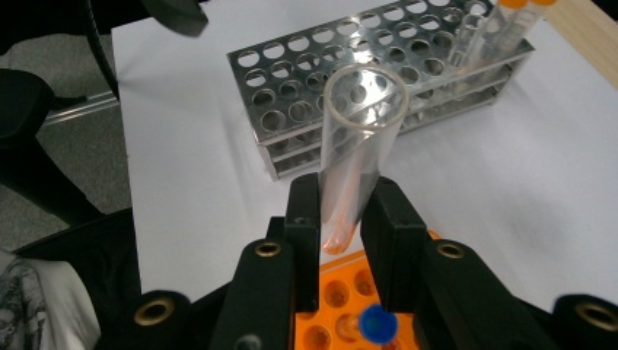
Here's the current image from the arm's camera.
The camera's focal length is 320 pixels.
closer to camera: point (365, 236) or the metal rack at (421, 94)?

point (365, 236)

Is point (607, 178) less than 30 in out from the lens?

Yes

camera to point (366, 183) distance pls
In inches, please. Digits only.

3.0

